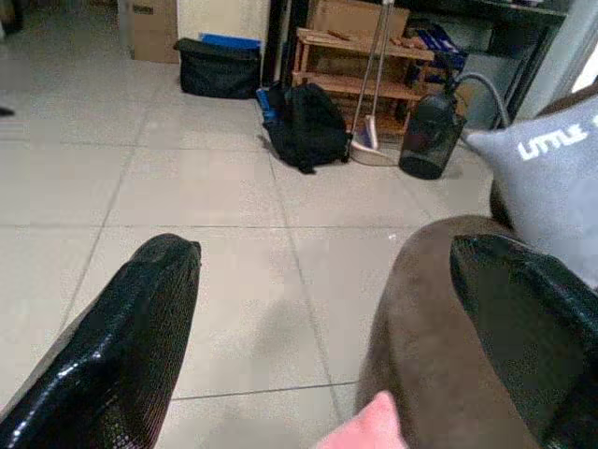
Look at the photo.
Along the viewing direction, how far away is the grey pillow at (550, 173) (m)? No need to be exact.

Roughly 0.43 m from the viewpoint.

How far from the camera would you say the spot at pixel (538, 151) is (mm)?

It's roughly 435 mm from the lens.

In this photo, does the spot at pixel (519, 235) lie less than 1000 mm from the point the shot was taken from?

yep

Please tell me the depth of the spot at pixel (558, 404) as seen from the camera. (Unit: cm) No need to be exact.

7 cm.

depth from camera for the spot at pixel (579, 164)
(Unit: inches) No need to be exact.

16 in or so.

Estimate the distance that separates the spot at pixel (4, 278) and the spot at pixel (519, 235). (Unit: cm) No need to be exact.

Roughly 105 cm.

